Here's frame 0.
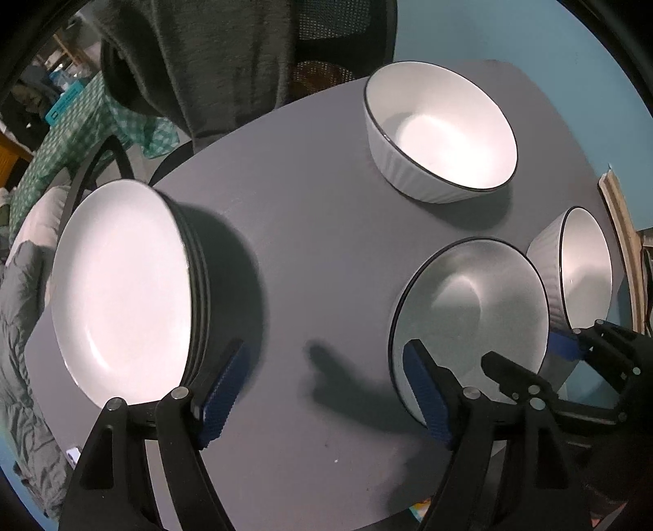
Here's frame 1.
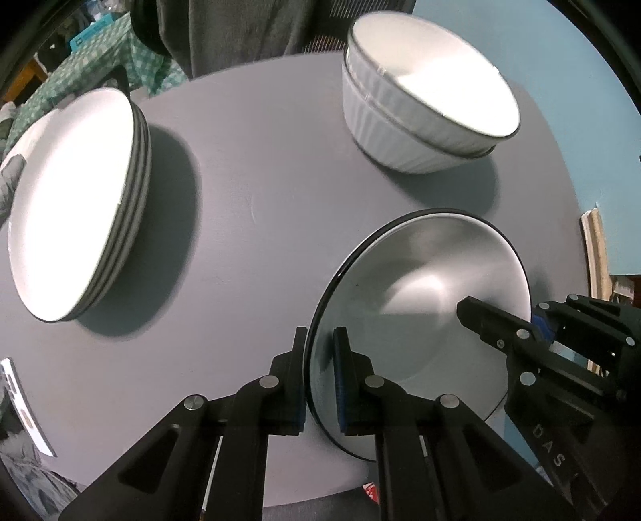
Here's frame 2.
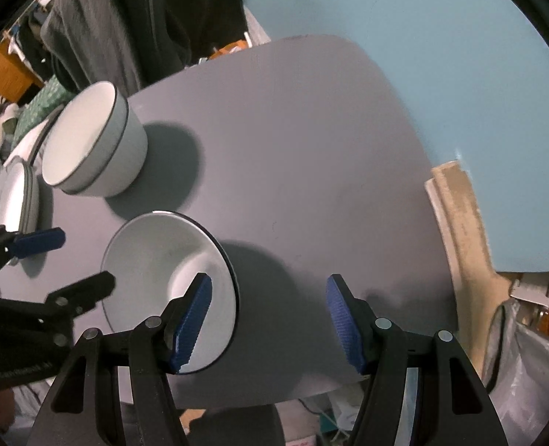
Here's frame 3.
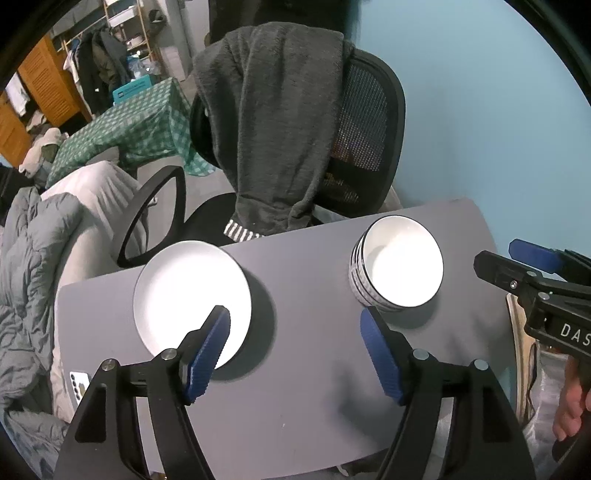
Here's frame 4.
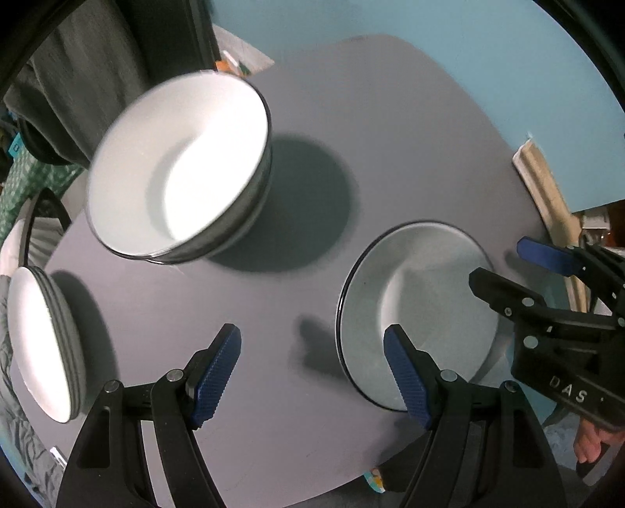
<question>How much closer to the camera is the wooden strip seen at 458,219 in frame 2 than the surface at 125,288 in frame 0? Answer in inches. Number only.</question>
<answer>0.8</answer>
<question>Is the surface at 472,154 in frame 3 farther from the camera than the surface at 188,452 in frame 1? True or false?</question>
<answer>True</answer>
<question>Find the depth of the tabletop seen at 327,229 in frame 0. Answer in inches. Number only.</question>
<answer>6.7</answer>
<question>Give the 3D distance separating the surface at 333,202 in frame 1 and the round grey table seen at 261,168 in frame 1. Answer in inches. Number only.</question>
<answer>2.2</answer>
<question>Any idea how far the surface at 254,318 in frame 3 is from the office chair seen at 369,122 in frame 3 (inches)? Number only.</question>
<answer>13.8</answer>
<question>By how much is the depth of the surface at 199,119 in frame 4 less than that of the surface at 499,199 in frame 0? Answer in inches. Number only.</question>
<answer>1.7</answer>
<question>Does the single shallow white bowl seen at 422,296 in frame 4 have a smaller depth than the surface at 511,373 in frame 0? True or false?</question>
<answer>False</answer>
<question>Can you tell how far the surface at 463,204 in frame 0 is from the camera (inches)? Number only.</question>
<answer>6.8</answer>
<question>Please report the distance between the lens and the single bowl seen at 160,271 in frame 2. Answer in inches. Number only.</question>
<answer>6.7</answer>
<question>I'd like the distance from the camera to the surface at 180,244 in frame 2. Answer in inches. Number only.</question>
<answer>6.6</answer>
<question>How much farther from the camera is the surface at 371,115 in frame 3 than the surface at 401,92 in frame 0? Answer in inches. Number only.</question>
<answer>6.4</answer>
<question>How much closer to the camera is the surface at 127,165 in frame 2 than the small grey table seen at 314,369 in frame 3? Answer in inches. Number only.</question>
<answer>3.7</answer>
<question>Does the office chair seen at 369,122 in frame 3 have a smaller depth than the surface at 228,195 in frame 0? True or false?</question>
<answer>False</answer>
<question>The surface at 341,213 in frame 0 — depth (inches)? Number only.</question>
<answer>6.7</answer>
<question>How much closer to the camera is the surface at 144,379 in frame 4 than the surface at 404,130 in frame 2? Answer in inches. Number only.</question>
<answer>1.2</answer>
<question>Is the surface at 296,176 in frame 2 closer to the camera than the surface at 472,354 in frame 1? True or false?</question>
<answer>False</answer>
